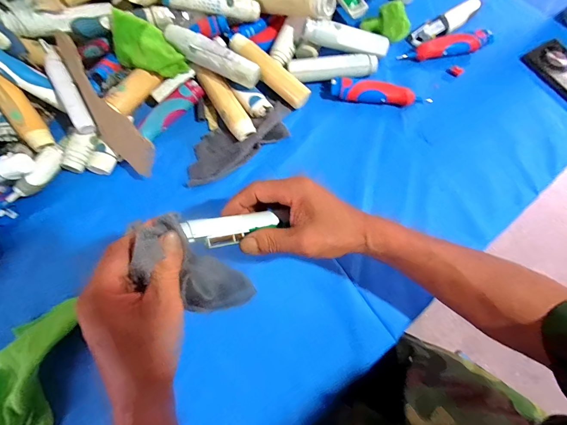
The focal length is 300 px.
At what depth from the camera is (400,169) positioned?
17.05 inches

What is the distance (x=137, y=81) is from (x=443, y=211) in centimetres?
46.7

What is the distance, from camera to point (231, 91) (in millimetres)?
450

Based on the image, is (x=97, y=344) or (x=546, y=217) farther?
(x=546, y=217)

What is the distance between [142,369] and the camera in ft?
0.682

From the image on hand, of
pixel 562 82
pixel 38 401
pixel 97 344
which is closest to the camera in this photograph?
pixel 97 344

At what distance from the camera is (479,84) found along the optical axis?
1.557ft

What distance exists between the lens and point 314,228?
10.65 inches

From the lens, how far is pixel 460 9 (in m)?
0.511

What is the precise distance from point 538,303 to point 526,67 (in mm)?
428

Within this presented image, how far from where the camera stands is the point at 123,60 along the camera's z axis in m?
0.433

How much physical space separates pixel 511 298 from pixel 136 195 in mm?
469

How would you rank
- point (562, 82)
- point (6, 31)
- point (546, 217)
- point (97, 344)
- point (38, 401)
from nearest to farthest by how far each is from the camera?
point (97, 344), point (38, 401), point (6, 31), point (562, 82), point (546, 217)

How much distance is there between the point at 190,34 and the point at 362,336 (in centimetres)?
47.3

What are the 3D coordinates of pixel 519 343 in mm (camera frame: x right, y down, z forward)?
(234, 130, 296)

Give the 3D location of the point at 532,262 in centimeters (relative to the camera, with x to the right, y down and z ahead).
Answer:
(85.6, 17.2, 102.6)

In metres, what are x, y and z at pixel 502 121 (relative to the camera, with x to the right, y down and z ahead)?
(0.331, -0.138, 0.452)

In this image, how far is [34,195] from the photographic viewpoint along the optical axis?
414 mm

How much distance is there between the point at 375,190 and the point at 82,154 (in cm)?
41.9

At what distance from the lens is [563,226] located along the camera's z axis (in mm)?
1040

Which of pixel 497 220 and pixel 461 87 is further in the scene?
pixel 461 87

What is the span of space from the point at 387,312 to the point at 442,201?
0.580ft

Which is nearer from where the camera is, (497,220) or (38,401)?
(38,401)
